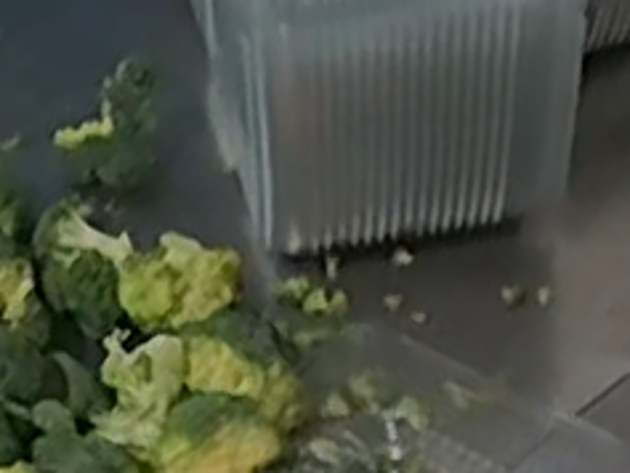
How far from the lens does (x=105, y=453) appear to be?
652 millimetres

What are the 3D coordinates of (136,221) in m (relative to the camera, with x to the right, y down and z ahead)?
(-0.105, -0.009, 0.873)

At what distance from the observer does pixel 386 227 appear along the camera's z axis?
2.698 feet

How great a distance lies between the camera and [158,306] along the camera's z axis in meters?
0.76

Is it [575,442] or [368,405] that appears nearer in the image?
[575,442]

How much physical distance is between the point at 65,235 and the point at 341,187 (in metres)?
0.15

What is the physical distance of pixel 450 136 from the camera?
0.79m

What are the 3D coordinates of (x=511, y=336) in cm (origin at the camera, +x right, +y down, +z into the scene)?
(10.4, 5.3, 78.7)

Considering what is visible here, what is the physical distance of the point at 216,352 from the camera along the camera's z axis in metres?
0.71

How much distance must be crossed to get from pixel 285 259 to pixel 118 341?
13.0 cm

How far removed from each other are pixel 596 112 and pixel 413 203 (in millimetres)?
169

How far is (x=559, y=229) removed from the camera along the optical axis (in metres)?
0.84

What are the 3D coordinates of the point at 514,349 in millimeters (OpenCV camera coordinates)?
(105, 59, 777)

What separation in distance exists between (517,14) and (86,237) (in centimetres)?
26.7

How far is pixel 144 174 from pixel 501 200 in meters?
0.21

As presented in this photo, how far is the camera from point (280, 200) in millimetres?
793

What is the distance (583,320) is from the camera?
779mm

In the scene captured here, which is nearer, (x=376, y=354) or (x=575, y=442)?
(x=575, y=442)

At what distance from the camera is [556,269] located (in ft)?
2.73

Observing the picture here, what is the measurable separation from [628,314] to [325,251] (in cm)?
17.1
